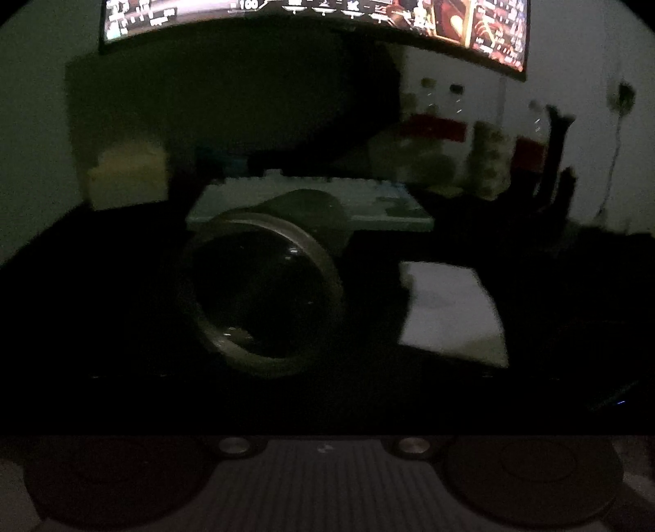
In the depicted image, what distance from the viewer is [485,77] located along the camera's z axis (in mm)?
523

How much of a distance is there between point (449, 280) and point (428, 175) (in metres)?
0.474

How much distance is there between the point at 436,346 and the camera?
0.200m

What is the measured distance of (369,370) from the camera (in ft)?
0.605

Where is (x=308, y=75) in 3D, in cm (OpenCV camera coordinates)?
(-3.2, -40.9, 50.2)

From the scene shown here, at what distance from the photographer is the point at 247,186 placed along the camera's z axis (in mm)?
411

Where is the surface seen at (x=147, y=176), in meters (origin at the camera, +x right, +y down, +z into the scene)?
(-0.284, -0.168, 0.410)

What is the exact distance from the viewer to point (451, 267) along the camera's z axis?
11.73 inches

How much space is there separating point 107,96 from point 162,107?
0.146m

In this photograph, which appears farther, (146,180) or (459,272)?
(146,180)

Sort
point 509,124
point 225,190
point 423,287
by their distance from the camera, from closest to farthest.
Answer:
point 423,287 < point 225,190 < point 509,124

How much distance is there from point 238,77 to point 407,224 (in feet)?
1.454

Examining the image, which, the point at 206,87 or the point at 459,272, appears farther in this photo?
the point at 206,87

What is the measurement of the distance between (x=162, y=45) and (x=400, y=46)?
0.494 meters

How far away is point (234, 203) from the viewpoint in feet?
1.209

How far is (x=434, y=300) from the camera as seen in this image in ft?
0.773

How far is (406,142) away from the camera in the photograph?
60.7 centimetres

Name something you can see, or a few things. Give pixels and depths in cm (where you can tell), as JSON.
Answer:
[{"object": "clear glass jar", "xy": [266, 295]}, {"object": "pale box", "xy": [126, 175], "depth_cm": 39.5}]
